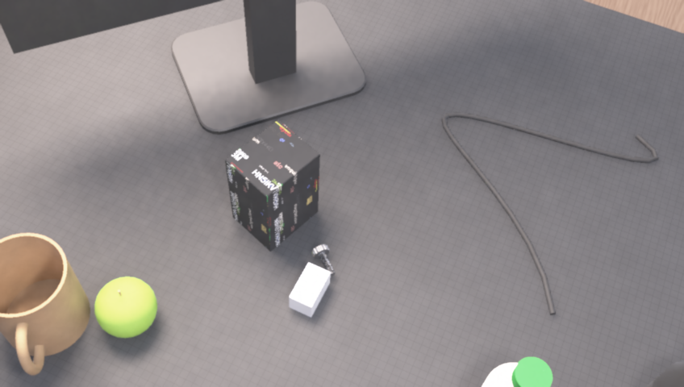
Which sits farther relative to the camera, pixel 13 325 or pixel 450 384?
pixel 450 384

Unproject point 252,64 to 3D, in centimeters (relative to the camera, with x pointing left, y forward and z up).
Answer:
(10.9, 96.4, 15.9)

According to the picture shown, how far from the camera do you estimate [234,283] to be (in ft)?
2.793

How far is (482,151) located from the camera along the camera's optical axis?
96.1 centimetres

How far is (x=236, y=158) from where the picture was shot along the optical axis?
79.9cm

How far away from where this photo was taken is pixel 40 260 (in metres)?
0.803

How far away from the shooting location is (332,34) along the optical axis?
104.1cm

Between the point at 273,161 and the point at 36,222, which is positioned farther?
the point at 36,222

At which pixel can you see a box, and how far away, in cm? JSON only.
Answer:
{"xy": [273, 184], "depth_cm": 78.4}

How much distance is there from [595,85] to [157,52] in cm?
57.2

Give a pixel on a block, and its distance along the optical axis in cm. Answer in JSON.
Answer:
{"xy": [309, 289], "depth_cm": 82.2}

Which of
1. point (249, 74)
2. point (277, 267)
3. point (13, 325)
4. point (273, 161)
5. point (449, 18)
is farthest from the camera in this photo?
point (449, 18)

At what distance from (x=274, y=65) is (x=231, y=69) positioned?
0.063 meters

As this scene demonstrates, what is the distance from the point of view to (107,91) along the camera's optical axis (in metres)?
0.985

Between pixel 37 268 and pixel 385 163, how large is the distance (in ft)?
1.334

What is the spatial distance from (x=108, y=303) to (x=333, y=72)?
41.3 centimetres

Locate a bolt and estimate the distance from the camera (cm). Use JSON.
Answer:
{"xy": [322, 255], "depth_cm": 85.9}

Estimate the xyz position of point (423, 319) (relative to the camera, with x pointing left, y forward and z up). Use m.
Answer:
(-0.087, 0.838, -0.134)

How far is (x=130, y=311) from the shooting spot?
77.3 centimetres

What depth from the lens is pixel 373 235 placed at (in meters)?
0.891
